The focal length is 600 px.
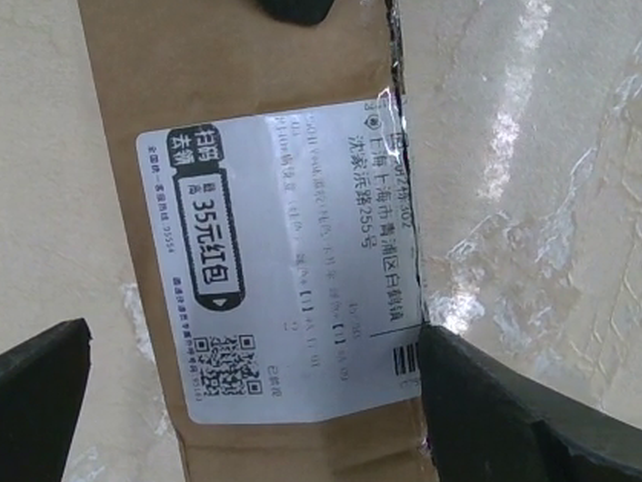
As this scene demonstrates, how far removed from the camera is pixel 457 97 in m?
0.210

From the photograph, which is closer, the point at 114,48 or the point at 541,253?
the point at 114,48

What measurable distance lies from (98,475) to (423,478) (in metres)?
0.150

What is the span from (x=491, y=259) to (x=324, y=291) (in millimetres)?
101

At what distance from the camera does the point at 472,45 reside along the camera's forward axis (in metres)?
0.206

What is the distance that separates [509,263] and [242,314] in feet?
0.387

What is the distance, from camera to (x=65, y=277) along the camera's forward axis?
0.732 ft

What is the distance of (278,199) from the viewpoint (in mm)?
138

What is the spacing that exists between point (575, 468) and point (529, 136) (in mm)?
160

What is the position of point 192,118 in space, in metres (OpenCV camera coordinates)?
(-0.029, -0.028, 0.135)

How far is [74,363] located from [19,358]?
0.023 meters

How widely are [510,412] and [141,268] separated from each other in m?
0.093

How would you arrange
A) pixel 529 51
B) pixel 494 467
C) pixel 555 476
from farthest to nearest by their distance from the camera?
pixel 529 51 > pixel 494 467 > pixel 555 476

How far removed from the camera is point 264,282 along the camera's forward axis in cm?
14.2

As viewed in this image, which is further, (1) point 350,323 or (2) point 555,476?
(1) point 350,323

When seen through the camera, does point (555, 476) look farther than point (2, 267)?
No

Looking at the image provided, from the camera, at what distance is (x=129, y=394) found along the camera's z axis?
9.20 inches

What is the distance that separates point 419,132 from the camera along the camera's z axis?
21.2 centimetres

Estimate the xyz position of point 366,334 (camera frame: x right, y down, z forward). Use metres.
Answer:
(0.011, 0.023, 0.146)

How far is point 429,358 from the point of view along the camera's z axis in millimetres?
135

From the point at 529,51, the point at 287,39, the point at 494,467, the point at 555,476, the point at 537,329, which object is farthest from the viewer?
the point at 537,329

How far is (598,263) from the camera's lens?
0.223 metres

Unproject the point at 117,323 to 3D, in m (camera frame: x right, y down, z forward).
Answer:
(-0.079, 0.032, 0.227)
